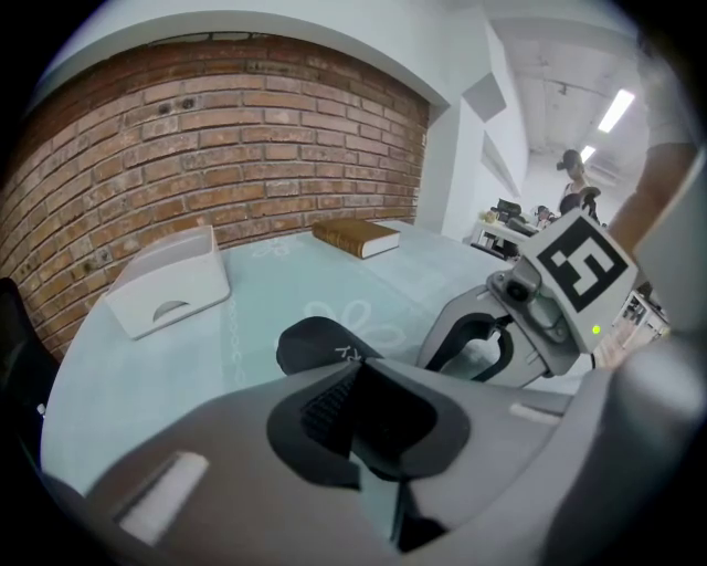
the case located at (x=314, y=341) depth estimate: 12.8cm
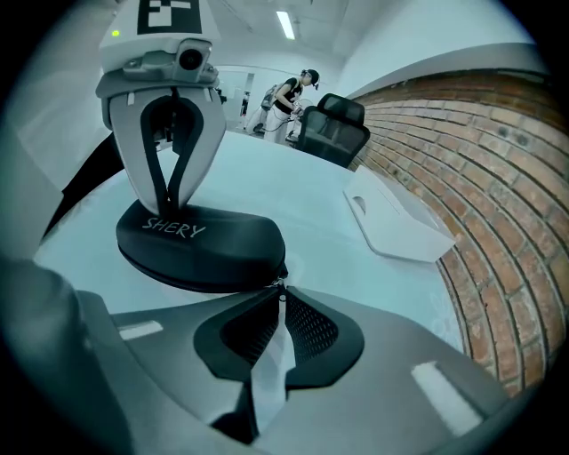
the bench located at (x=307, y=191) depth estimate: 27.9cm
